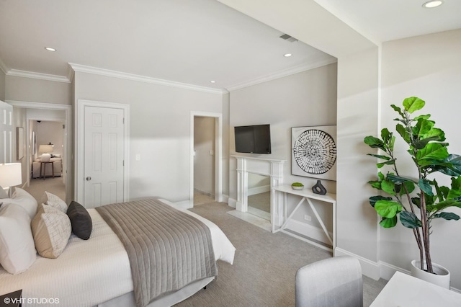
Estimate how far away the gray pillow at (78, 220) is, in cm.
205.3
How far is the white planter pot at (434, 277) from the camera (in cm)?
199.1
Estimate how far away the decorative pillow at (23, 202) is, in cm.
210.5
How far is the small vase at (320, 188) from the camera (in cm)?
324.6
